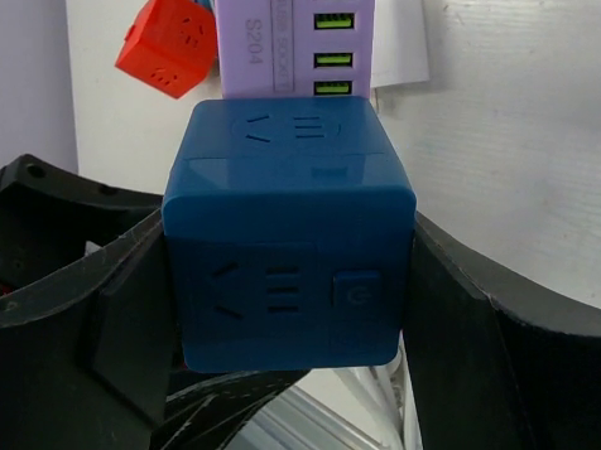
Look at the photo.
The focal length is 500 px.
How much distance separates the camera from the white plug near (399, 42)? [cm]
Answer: Roughly 26.9 centimetres.
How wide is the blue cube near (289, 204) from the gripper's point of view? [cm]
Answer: Around 5.7 centimetres across.
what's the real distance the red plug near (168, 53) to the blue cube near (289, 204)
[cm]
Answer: Straight line: 28.7 centimetres.
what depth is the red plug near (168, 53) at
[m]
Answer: The camera is 0.369 metres from the red plug near (168, 53).
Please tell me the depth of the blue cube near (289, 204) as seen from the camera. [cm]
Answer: 11.3 centimetres.
